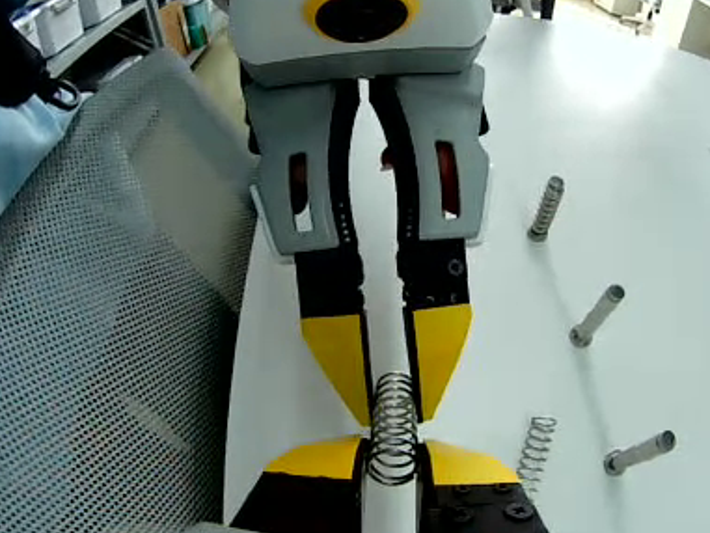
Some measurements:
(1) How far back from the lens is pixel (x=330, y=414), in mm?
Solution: 226 millimeters
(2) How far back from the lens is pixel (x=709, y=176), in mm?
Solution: 332 millimeters
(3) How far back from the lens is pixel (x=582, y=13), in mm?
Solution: 2700 millimeters
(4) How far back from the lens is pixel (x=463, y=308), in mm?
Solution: 132 millimeters
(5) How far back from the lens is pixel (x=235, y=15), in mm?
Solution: 83 millimeters
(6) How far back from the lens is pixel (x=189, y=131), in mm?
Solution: 304 millimeters
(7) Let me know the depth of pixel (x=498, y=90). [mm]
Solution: 435 millimeters
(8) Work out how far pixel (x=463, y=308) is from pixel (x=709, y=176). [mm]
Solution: 460 millimeters
